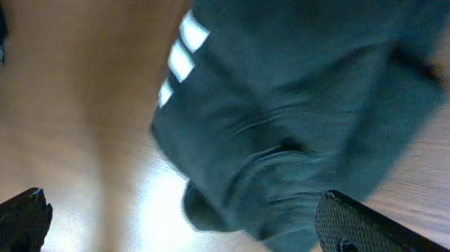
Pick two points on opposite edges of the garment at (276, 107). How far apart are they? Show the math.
Real span ≈ 17.2 cm
Edges: (165, 80), (409, 139)
Apparent span = √((409 − 165)² + (139 − 80)²) = 251 px
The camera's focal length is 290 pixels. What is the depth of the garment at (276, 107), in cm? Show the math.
Depth = focal length × real span / apparent span = 290 × 17.2 / 251 = 19.9 cm
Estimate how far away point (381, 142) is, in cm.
17.7
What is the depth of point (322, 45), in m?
0.17
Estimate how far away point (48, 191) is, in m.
0.59
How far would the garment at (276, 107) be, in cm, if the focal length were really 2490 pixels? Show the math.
Depth = focal length × real span / apparent span = 2490 × 17.2 / 251 = 170.6 cm
